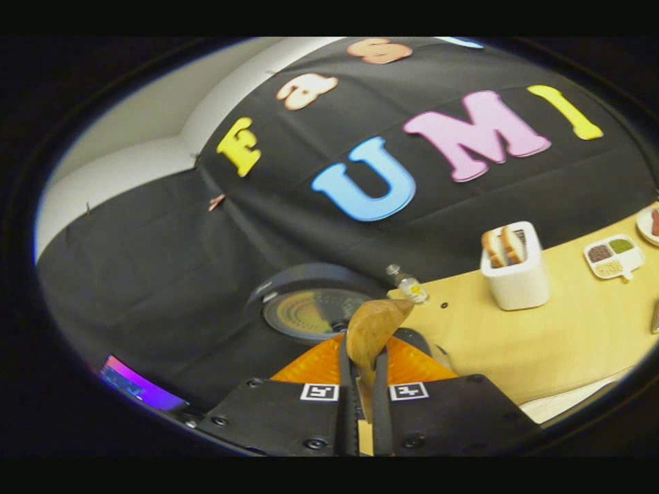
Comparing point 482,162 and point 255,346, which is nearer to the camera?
point 482,162

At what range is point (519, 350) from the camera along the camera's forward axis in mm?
201

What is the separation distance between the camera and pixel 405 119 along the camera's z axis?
44.7 cm

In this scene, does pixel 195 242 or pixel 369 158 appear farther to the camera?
pixel 195 242

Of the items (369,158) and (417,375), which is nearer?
(417,375)

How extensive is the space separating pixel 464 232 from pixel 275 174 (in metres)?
0.748

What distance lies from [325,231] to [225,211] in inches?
22.25

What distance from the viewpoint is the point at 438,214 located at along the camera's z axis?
0.580 metres

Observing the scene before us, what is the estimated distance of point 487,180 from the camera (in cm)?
42.4

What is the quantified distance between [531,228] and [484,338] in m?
0.298

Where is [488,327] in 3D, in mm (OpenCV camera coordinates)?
(347, 199, 322)

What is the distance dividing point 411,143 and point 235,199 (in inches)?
32.33

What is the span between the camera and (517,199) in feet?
1.275

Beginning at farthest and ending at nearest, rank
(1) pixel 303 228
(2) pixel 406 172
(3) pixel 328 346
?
(1) pixel 303 228, (2) pixel 406 172, (3) pixel 328 346

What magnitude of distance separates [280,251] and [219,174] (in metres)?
0.601

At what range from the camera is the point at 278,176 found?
79.2 centimetres

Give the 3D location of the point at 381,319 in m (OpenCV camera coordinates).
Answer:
(0.030, 0.049, 0.114)

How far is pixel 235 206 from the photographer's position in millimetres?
935

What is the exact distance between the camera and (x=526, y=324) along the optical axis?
0.235m

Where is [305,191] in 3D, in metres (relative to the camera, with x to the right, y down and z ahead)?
(-0.101, -0.249, 0.786)

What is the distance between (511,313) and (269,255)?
0.939m

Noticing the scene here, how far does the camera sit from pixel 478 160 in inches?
16.09

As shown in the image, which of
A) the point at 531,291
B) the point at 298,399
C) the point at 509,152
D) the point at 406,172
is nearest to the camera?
the point at 298,399
